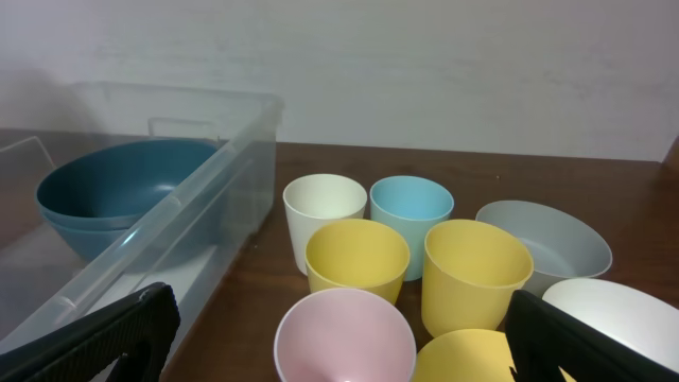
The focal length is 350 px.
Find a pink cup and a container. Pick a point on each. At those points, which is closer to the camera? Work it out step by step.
Pink cup: pixel (345, 340), depth ≈ 23.0 cm
Container: pixel (229, 121), depth ≈ 41.4 cm
Depths: 23.0 < 41.4
Closer: pink cup
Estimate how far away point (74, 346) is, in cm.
6.3
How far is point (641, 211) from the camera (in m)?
0.45
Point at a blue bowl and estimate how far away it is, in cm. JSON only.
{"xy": [98, 194], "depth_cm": 36.0}
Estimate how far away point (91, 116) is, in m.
0.42
